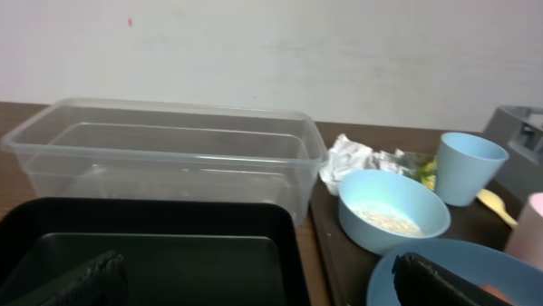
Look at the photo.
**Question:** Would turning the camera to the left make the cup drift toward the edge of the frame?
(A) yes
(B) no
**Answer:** A

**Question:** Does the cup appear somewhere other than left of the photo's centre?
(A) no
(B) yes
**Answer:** B

